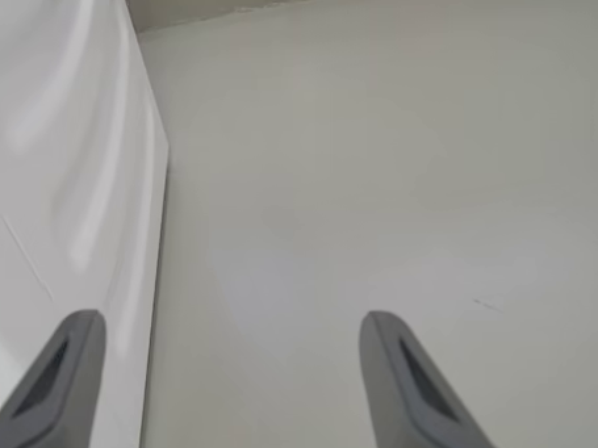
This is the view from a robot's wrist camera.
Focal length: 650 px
### What distance is the spot at (586, 155) from the camera at?
61.7 cm

### Please tell me the depth of the spot at (120, 359) as seen from the camera.
42.3 cm

### I want to know how far the spot at (3, 372) is from the spot at (586, 155).
52.9 cm

### Tell me the distance between the camera and the spot at (221, 145).
69.7 cm

### Quick one: depth of the spot at (490, 296)?
51.8 cm

### Work out which of the spot at (117, 368) and the spot at (46, 217) is closer to the camera.
the spot at (46, 217)

### How far from the camera would you say the spot at (3, 372) is?
28.2 cm

